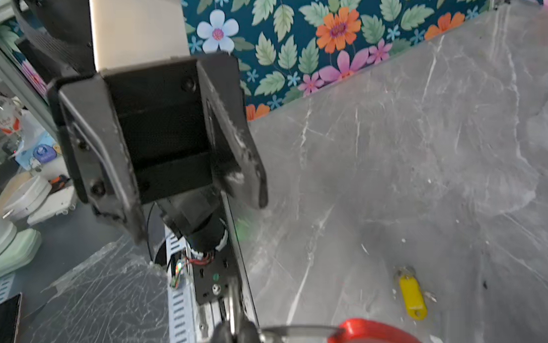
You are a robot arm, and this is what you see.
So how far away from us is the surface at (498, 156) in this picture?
21.1 inches
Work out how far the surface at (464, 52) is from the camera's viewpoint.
27.5 inches
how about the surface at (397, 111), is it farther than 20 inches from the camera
Yes
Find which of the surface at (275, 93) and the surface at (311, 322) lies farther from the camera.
The surface at (275, 93)
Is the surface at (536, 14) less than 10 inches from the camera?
No
